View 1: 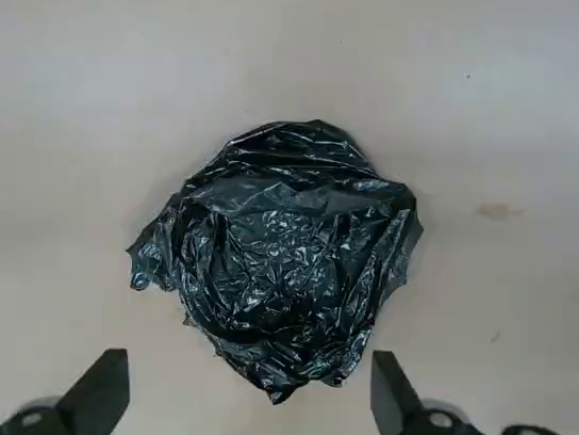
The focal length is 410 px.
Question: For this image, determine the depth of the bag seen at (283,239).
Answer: 597 millimeters

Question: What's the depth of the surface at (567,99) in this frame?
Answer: 572 millimeters

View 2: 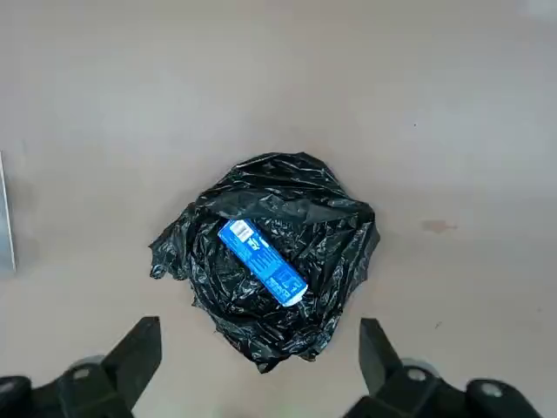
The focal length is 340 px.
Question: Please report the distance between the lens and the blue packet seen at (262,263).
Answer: 583 millimeters

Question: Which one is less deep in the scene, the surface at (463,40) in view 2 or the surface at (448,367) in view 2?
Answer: the surface at (463,40) in view 2

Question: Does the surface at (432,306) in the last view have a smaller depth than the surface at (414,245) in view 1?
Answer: no

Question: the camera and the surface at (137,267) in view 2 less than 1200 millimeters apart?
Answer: yes

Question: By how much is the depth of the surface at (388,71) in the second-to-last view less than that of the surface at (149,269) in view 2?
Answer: 97 millimeters

